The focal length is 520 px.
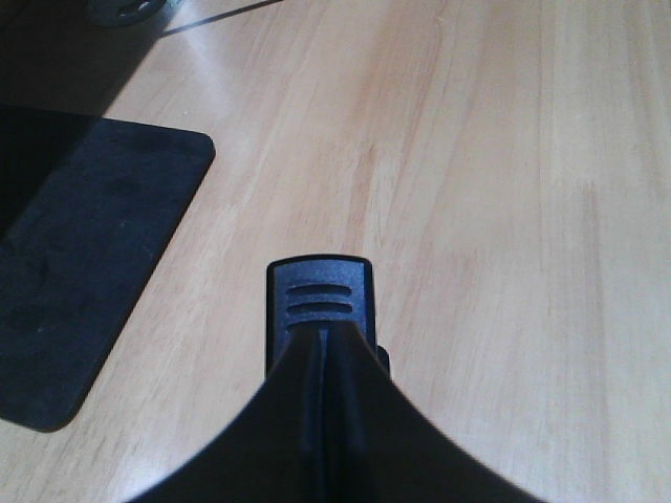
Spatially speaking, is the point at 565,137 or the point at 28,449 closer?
the point at 28,449

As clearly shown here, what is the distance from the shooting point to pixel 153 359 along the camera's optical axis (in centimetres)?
24.2

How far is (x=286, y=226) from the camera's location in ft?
0.903

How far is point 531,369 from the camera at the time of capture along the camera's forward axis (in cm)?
21.3

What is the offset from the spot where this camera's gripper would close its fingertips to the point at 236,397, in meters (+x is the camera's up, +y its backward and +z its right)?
(-0.042, -0.106, -0.038)

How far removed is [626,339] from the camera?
21.5 centimetres

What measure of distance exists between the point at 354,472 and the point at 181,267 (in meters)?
0.222

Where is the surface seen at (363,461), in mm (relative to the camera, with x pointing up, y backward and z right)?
(-29, -65, 5)

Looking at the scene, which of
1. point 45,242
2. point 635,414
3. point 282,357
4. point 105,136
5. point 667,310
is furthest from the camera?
point 105,136

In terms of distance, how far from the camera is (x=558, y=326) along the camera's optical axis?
22.2cm

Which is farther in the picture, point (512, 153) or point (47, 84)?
point (47, 84)

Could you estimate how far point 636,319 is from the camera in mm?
220

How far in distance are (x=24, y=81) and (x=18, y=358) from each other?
251 mm

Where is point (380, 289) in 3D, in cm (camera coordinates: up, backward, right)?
(-2.7, -24.4, 2.7)

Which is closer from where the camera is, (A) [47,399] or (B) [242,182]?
(A) [47,399]

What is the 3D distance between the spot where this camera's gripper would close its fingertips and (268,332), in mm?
26

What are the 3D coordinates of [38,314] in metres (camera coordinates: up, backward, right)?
(-0.042, -0.266, -0.145)

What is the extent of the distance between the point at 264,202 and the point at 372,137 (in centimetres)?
7.6

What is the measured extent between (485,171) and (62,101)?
306 millimetres

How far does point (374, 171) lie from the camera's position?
290 mm

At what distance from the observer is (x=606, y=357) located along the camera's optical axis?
212 mm

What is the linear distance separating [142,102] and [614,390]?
0.332 meters

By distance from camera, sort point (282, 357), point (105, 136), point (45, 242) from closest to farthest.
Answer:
point (282, 357) < point (45, 242) < point (105, 136)

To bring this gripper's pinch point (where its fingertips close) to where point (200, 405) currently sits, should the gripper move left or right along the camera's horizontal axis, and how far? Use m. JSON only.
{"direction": "left", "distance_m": 0.054}

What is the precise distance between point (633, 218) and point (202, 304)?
21.2cm

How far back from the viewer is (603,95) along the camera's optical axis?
30.1 centimetres

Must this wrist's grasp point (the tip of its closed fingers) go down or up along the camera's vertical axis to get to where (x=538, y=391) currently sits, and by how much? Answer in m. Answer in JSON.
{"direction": "down", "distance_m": 0.034}
